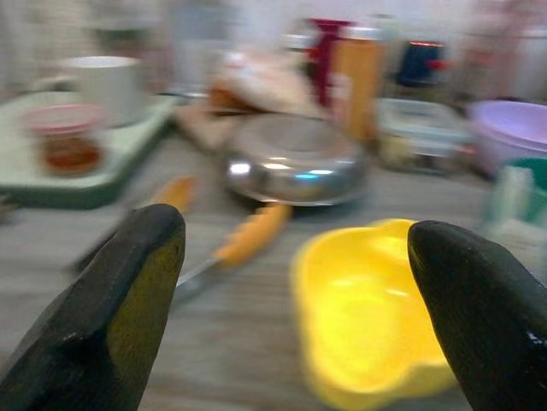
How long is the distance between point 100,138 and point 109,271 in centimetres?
34.2

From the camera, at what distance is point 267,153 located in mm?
350

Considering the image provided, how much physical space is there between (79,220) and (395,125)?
14.67 inches

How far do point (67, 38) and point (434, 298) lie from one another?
85.8 centimetres

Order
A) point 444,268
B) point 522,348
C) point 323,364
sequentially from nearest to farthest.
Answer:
point 522,348, point 444,268, point 323,364

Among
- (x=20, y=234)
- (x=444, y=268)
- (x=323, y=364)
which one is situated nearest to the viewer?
(x=444, y=268)

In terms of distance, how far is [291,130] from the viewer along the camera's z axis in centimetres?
39.4

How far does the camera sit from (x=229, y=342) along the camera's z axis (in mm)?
220

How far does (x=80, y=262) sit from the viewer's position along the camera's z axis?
0.27 metres

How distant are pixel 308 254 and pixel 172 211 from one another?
137mm

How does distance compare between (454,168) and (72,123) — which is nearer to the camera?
(72,123)

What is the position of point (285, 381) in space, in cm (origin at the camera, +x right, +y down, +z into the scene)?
(0.6, 10.5, 19.9)

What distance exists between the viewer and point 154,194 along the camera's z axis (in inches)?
14.79

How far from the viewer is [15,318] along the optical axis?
232 mm

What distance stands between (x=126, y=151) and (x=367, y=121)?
31.1 cm

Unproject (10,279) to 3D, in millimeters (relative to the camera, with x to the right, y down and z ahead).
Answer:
(-202, 60, 262)

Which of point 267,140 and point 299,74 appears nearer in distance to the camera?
point 267,140

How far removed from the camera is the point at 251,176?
0.34 meters

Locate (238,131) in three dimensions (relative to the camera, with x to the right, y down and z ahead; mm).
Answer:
(-41, -78, 387)

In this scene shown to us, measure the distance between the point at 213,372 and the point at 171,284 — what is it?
13.9 centimetres

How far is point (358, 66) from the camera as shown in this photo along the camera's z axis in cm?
41.5

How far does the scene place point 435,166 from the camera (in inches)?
17.67

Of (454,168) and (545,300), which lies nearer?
(545,300)
